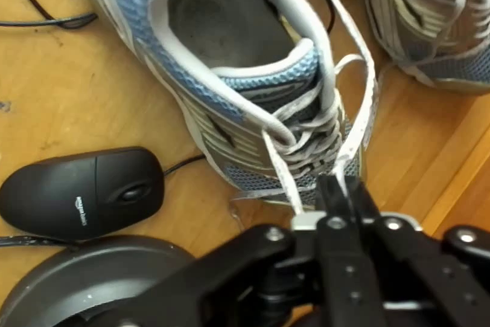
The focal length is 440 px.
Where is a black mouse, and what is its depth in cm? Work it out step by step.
Location: (81, 193)
Opposite edges: (74, 155), (87, 239)
Size in the image = √((87 - 74)² + (239 - 155)²) = 85 px
True size ≈ 5.9 cm
Distance = focal length · true size / size in the image = 440 · 5.9 / 85 = 30.5 cm
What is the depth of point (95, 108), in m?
0.293
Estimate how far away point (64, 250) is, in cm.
32.5
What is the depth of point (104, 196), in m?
0.290
